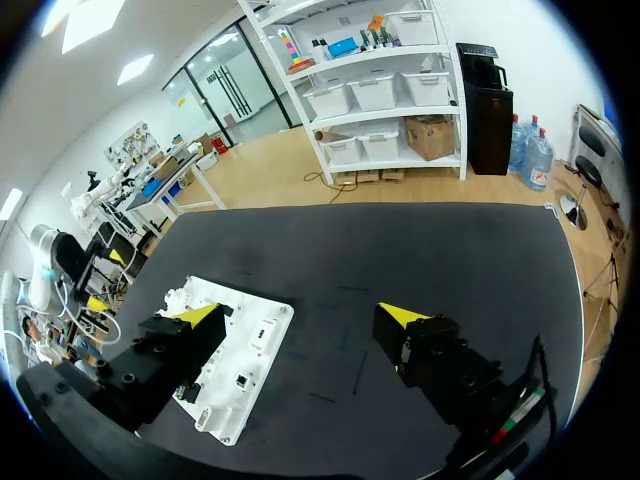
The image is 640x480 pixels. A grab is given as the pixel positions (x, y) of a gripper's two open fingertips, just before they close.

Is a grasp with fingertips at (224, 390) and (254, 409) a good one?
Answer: No

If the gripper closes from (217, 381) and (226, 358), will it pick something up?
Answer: No

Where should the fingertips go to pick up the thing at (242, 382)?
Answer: [[236, 375], [260, 388]]

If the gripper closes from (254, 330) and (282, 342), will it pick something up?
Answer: Yes

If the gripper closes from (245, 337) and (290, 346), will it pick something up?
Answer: Yes

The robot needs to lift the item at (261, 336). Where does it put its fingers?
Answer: [[257, 359], [275, 313]]

